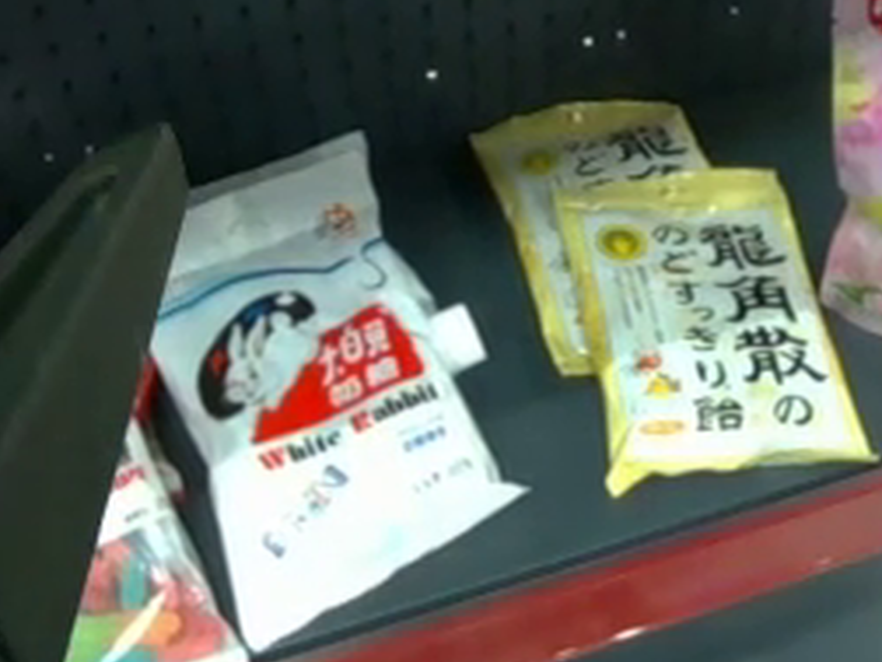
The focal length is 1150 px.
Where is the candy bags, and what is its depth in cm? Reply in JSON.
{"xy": [733, 306], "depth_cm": 60.3}
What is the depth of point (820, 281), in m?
0.64
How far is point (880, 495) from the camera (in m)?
0.58
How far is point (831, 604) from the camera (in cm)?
93.2
